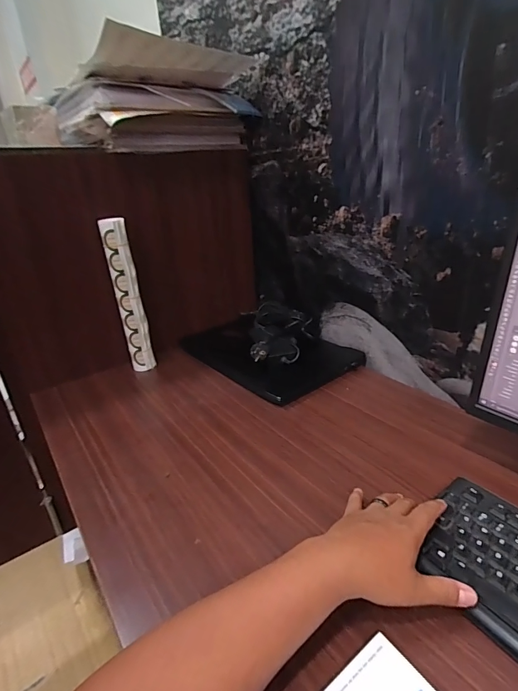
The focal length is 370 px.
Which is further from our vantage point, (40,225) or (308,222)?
(308,222)

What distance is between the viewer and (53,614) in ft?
3.66

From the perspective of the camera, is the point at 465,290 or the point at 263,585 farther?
the point at 465,290

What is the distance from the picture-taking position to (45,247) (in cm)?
76.4

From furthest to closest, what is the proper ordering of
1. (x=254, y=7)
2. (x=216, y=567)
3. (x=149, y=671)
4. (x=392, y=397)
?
(x=254, y=7), (x=392, y=397), (x=216, y=567), (x=149, y=671)

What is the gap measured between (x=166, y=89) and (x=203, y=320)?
49.5 cm

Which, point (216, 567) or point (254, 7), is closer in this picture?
point (216, 567)

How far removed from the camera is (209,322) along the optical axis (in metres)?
0.97

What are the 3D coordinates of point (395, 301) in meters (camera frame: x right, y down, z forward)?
(0.264, -0.086, 0.726)

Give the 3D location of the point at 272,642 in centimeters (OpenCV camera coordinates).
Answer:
(1.1, 23.3, 29.4)

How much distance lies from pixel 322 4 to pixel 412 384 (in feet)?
2.31

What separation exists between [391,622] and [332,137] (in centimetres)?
75.9

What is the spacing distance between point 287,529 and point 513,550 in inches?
9.63

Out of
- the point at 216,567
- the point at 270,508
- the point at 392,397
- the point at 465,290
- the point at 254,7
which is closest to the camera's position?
the point at 216,567

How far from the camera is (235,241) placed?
0.98 m

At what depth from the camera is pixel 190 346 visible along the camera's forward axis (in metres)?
0.92

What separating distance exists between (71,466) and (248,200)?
0.74 meters

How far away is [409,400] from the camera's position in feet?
2.26

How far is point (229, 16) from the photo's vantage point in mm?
836

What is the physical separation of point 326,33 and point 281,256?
45.4cm

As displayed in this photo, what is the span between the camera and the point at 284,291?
39.58 inches

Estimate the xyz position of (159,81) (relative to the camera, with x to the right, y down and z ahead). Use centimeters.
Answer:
(-20.7, -54.8, 77.9)

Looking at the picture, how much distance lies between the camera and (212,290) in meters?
0.96
